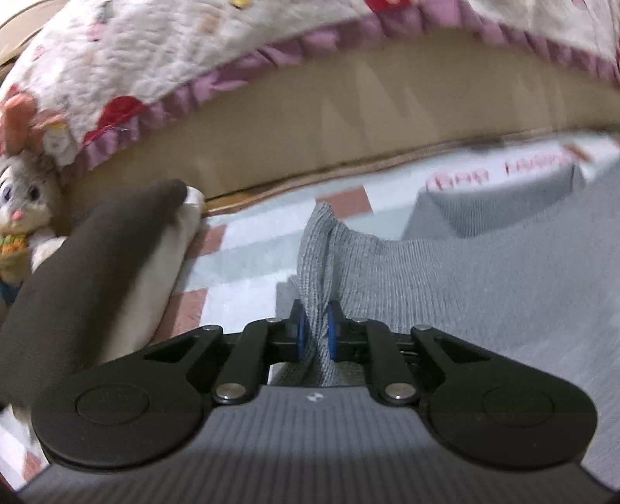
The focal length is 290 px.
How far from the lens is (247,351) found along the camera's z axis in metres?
0.08

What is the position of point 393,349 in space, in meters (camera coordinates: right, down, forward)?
(0.025, 0.033, 0.081)

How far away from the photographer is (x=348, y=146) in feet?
1.47

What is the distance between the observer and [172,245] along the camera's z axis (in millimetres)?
353

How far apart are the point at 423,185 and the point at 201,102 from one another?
34.7 cm

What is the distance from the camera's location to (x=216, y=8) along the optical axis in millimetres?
289

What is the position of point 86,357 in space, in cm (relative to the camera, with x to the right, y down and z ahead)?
(-19.5, 9.9, 17.4)

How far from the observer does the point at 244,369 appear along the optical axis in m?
0.07

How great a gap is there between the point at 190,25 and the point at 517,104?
55.1cm

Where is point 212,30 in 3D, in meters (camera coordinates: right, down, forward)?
(-0.143, -0.303, 0.307)

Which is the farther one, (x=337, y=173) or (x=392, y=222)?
(x=337, y=173)

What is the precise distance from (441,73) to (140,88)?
483mm

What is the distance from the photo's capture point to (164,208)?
0.34 meters

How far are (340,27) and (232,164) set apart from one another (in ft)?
0.94

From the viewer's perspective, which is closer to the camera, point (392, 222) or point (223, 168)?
point (392, 222)

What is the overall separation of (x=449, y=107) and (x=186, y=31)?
1.401 ft

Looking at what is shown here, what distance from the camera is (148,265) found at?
0.30 metres

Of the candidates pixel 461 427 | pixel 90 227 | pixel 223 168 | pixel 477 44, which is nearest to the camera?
pixel 461 427

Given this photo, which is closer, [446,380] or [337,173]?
[446,380]

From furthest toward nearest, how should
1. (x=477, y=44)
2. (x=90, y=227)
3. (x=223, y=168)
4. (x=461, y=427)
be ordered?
(x=223, y=168) > (x=477, y=44) > (x=90, y=227) > (x=461, y=427)

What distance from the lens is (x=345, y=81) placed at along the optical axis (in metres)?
0.38

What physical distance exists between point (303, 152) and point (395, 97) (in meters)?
0.17

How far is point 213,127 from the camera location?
425 millimetres
